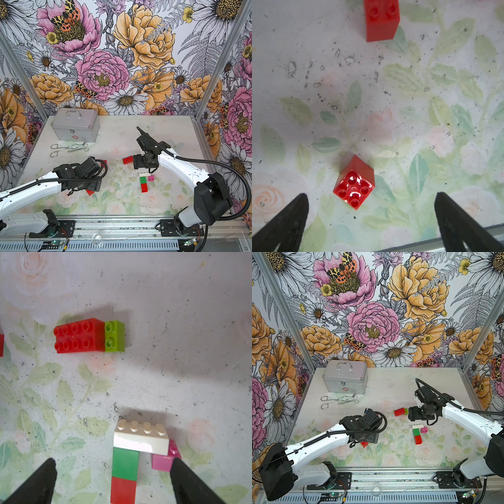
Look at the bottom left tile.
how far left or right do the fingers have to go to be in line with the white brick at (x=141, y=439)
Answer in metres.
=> right by 0.031
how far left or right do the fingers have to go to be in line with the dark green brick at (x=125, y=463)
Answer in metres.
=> right by 0.014
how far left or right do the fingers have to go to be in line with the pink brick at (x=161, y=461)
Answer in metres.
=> right by 0.056
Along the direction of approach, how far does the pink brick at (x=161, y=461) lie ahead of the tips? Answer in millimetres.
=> 47
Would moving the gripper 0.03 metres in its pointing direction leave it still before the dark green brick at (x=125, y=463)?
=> yes
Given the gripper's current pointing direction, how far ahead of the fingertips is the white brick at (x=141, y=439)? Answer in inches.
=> 2.3
